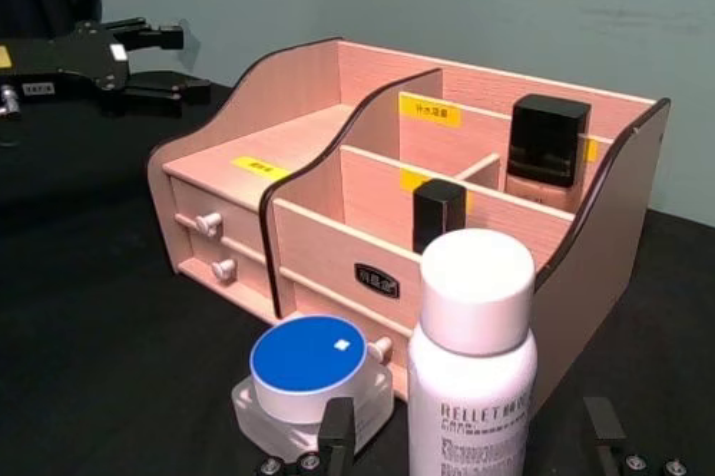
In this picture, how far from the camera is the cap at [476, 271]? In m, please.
Approximately 0.17m.
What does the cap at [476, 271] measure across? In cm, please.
Approximately 3cm.
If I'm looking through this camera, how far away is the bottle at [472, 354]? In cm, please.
Approximately 17cm.
